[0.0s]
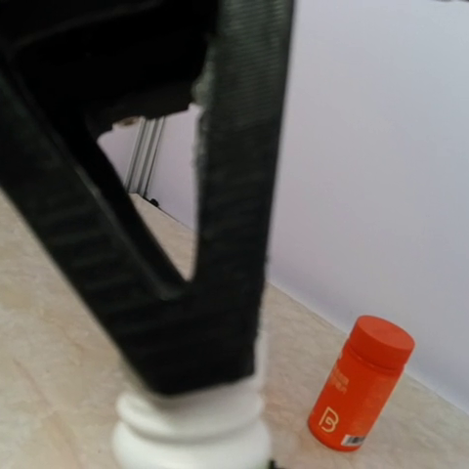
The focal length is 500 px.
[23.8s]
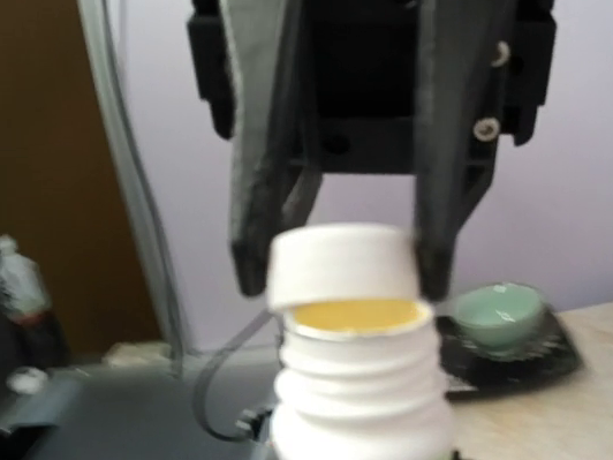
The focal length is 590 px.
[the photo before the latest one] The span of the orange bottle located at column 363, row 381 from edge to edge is 51 mm.
